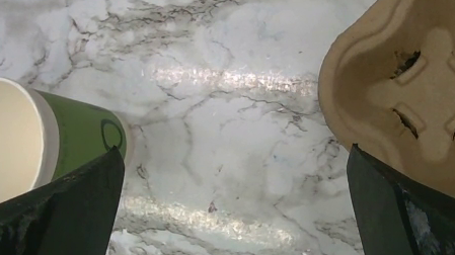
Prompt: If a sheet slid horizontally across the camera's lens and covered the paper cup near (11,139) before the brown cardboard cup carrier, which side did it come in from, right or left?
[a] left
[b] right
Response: a

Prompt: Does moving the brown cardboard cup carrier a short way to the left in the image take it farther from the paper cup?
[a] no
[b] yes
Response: a

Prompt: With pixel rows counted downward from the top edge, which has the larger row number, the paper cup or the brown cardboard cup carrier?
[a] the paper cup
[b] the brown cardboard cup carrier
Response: a

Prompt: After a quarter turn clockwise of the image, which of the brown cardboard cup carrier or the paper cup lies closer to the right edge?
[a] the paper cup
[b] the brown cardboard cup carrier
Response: b

